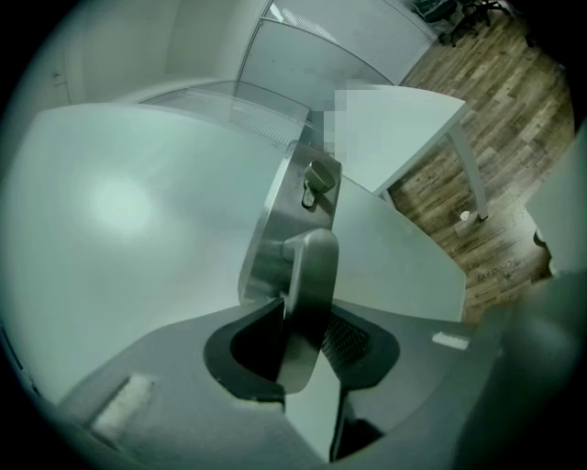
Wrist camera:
Prompt: Point to any door handle.
Response: <312, 271>

